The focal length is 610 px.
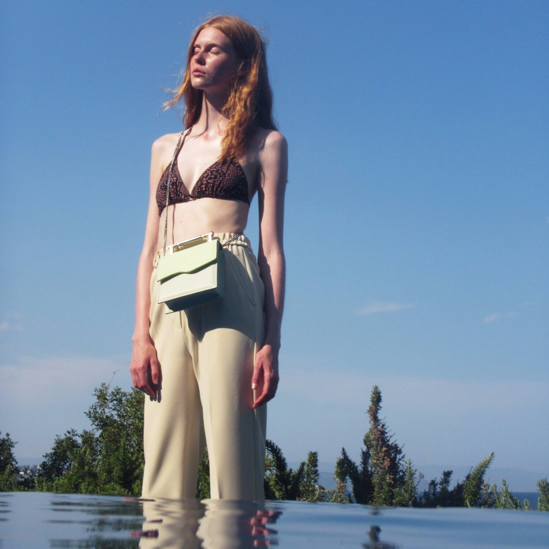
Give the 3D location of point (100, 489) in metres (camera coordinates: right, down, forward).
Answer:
(-1.44, 1.78, 5.07)

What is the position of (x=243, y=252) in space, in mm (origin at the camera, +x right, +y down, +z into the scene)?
(-129, -90, 2529)

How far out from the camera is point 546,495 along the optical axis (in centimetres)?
480

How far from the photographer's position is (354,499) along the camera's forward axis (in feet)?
18.1

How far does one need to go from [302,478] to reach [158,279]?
350cm

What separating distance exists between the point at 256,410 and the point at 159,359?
0.45 meters

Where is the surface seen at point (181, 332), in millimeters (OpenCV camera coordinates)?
(-366, 229, 2416)

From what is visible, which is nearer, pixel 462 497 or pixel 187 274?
pixel 187 274

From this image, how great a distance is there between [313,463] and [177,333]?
348 cm

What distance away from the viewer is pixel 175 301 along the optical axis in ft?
7.70

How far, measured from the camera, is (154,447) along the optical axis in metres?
2.35

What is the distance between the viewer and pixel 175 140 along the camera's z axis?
2.96 m

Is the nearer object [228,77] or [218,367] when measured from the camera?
[218,367]

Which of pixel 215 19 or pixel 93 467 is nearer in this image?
pixel 215 19

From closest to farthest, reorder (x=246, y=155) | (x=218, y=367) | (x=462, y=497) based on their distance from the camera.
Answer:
(x=218, y=367) < (x=246, y=155) < (x=462, y=497)

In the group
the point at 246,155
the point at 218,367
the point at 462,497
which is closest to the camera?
the point at 218,367

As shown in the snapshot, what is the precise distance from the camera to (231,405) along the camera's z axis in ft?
7.38

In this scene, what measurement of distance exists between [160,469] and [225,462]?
30 centimetres

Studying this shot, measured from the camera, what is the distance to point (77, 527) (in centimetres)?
85

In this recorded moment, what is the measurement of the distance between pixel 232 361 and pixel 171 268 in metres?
0.45

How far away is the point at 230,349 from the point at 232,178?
766 millimetres

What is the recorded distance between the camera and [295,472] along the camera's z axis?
537 cm

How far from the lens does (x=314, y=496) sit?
541 centimetres
